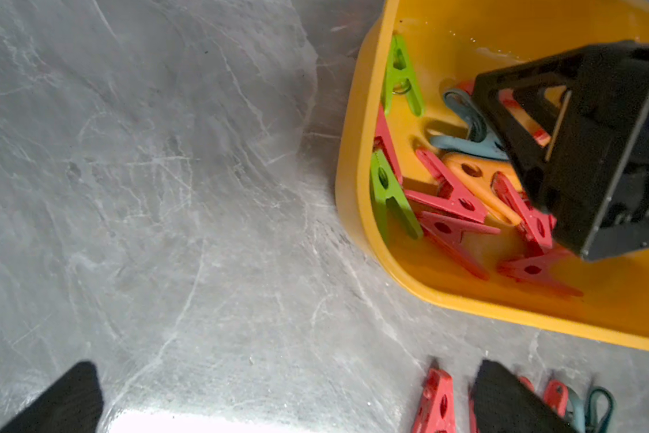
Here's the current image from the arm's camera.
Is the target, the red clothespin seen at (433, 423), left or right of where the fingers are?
Right.
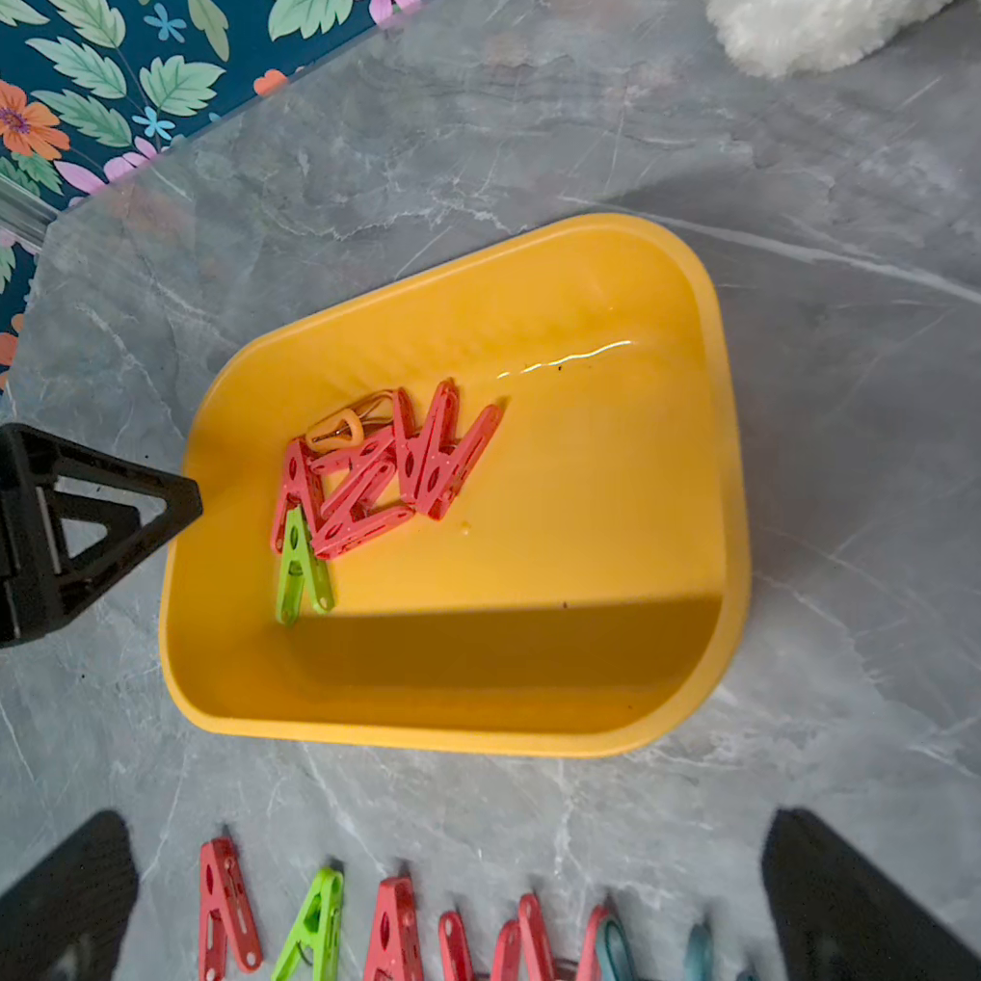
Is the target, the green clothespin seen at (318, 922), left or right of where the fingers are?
Left.
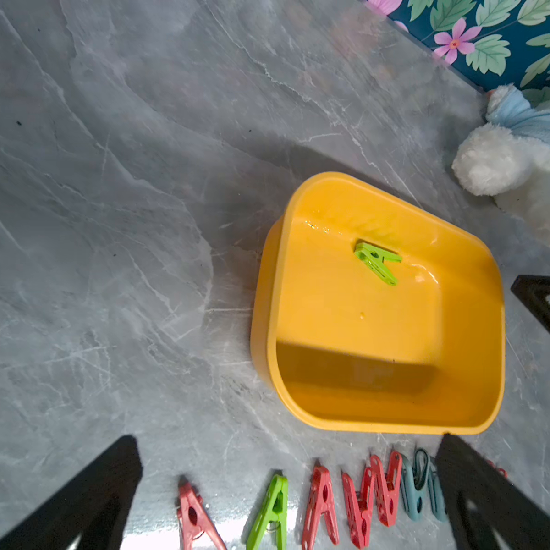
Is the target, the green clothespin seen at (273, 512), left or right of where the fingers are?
Left.
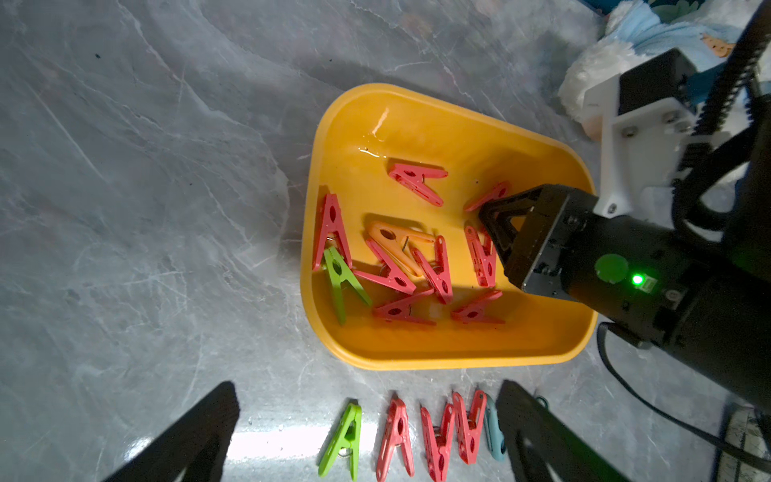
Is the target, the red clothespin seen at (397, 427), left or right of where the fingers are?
Right.
